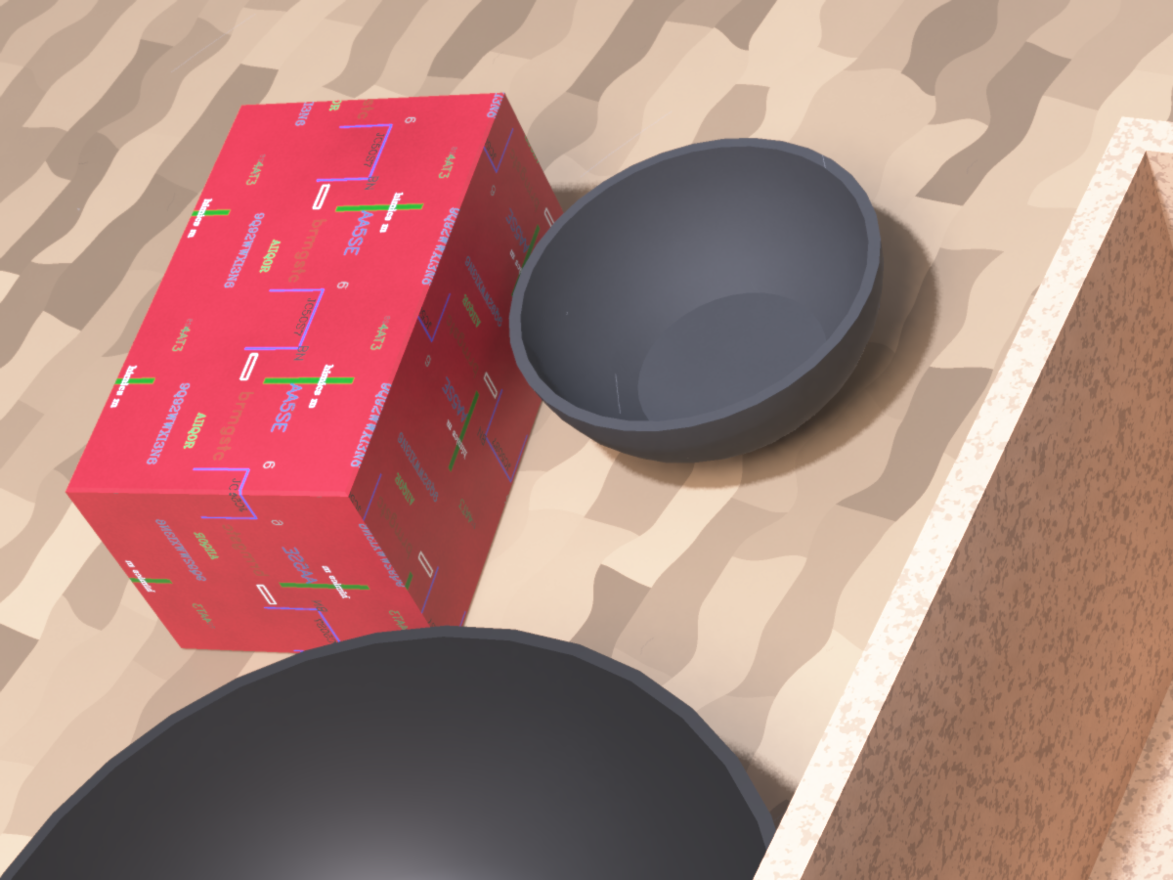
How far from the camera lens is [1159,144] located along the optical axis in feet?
1.907

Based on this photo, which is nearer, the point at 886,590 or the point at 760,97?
the point at 886,590

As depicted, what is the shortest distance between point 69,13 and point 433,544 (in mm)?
312

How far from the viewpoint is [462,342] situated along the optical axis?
0.722 m

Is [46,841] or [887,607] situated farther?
[46,841]

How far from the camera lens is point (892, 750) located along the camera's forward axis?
0.525 meters

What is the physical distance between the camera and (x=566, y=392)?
733 millimetres

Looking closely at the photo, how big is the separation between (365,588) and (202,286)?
0.090 meters

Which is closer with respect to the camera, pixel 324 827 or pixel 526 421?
pixel 324 827

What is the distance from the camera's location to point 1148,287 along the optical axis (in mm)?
594

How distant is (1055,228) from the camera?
743 mm

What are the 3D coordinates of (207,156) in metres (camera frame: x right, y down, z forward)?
(-0.112, -0.084, 0.874)

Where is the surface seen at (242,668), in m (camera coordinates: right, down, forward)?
(-0.086, 0.057, 0.740)

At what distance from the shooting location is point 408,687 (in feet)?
2.137

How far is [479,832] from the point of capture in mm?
657

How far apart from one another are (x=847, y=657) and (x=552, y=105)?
225 millimetres

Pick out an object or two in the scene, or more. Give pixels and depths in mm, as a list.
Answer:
- box (326, 377): 697 mm

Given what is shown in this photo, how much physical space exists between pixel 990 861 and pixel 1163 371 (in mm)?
111
